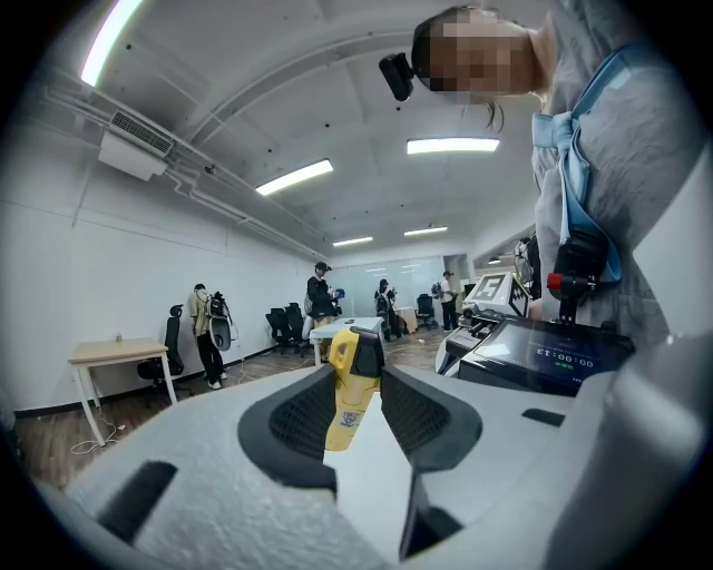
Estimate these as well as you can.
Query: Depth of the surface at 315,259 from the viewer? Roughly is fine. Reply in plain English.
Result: Roughly 6.0 m.
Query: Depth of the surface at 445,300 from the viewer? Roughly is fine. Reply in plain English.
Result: Roughly 4.0 m.
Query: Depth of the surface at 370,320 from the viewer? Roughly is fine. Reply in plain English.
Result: Roughly 2.8 m.
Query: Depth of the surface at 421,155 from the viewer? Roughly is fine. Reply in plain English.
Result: Roughly 2.6 m.
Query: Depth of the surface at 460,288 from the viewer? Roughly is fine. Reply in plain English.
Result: Roughly 4.9 m.
